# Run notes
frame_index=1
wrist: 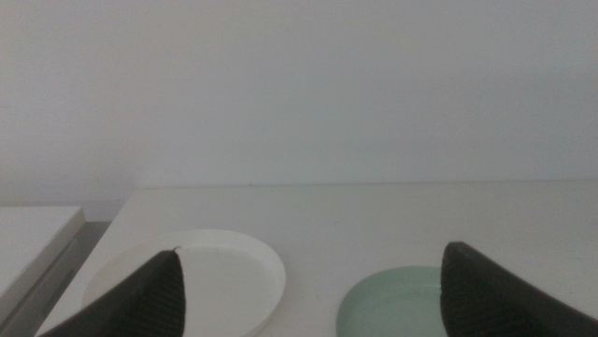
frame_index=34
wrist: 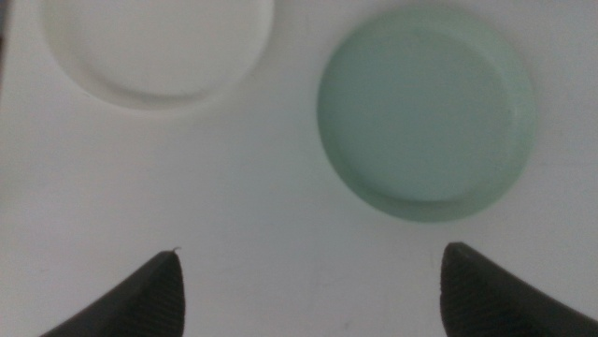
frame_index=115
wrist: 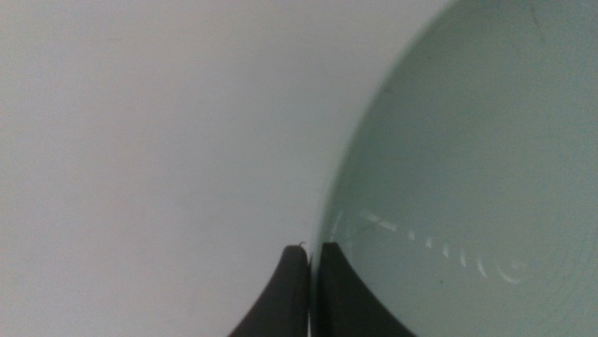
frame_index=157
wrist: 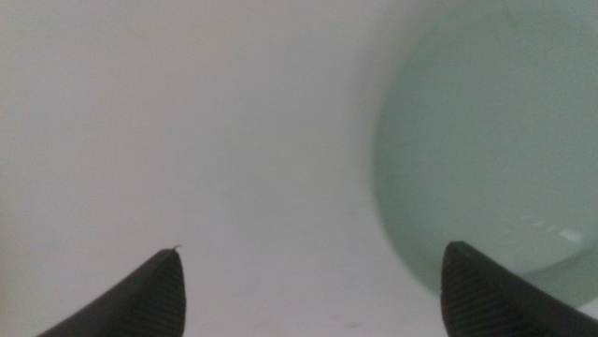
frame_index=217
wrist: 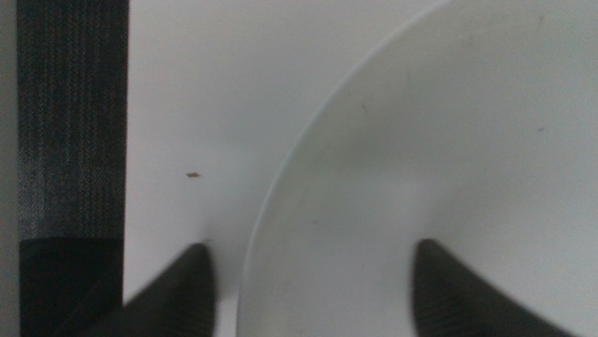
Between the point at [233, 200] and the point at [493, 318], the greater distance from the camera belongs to the point at [233, 200].
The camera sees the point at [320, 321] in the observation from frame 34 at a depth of 340 millimetres.
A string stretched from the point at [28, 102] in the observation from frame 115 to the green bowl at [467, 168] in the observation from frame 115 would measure 213 millimetres.
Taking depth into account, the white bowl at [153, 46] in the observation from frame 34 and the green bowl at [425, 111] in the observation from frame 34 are 237 millimetres apart.
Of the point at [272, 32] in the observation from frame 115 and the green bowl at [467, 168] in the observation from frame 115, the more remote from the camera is the point at [272, 32] in the observation from frame 115.
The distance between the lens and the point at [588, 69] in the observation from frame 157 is 244 millimetres.
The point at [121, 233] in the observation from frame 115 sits 229 millimetres from the camera.
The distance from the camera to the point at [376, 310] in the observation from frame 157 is 250 millimetres.
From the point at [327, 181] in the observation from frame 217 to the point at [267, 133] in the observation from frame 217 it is 25 millimetres.
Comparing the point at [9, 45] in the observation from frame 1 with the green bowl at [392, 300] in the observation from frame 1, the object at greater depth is the point at [9, 45] in the observation from frame 1.
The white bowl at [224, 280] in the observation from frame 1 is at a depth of 451 millimetres.
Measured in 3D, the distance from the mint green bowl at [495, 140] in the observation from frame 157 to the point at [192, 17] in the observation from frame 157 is 176 millimetres.
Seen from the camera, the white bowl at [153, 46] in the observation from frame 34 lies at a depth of 355 millimetres.
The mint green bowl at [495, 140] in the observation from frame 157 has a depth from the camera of 240 millimetres.
